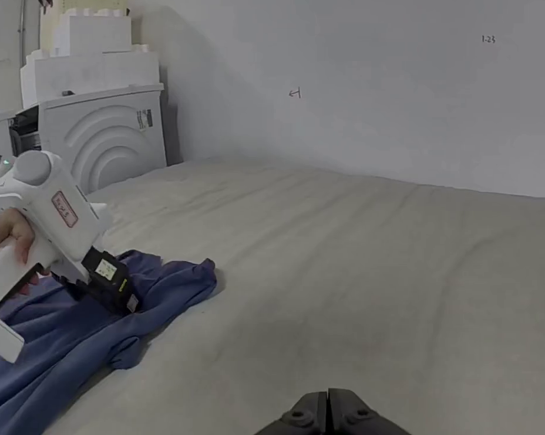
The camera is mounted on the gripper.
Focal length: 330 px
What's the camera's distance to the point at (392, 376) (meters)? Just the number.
0.270
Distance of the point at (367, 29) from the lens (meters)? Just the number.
0.945
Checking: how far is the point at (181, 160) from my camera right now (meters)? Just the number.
1.584
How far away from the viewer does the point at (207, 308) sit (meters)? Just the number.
0.399
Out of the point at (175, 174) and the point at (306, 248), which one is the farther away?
point at (175, 174)
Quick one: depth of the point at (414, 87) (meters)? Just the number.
0.922
